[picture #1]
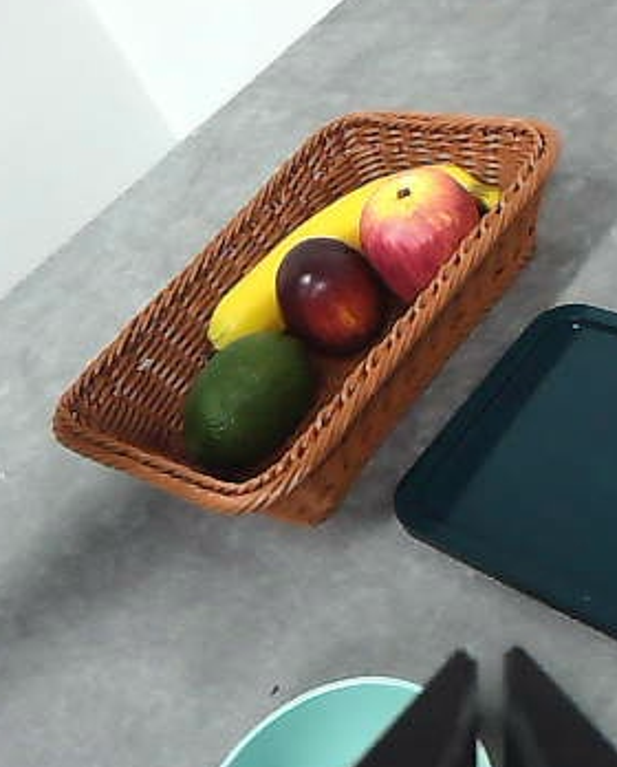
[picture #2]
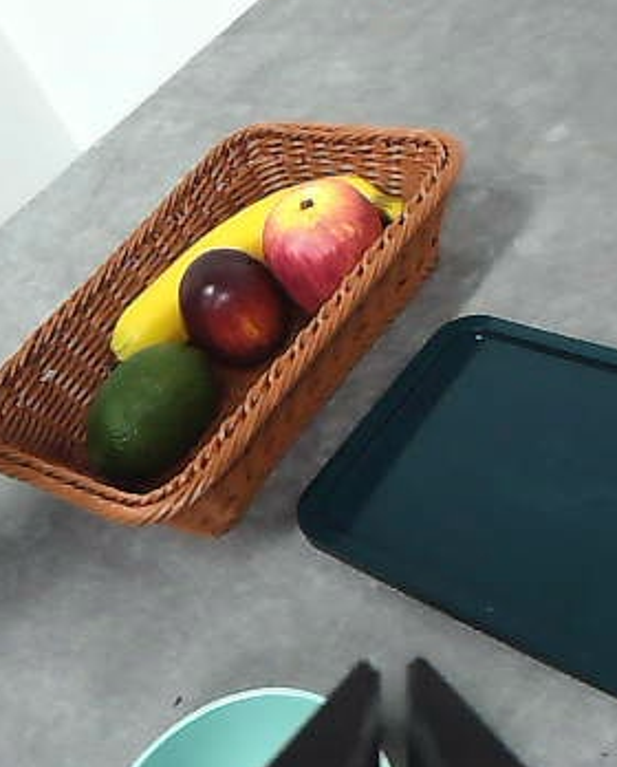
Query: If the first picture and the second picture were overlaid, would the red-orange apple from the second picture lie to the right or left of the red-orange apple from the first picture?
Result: left
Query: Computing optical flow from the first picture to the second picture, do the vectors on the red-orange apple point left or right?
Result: left
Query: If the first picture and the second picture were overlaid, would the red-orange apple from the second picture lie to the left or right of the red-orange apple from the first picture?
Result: left
